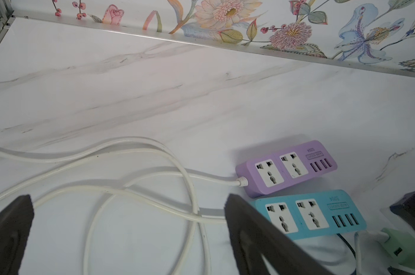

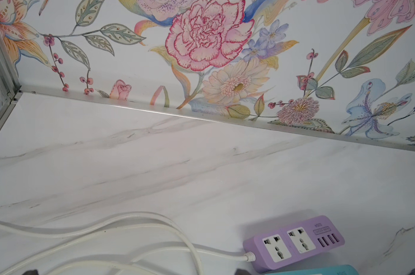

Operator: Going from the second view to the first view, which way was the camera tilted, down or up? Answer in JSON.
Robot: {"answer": "down"}
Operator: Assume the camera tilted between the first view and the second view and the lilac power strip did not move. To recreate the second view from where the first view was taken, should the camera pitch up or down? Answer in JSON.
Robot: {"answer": "up"}
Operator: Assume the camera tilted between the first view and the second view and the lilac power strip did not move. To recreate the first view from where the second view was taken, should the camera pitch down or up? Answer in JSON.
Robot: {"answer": "down"}
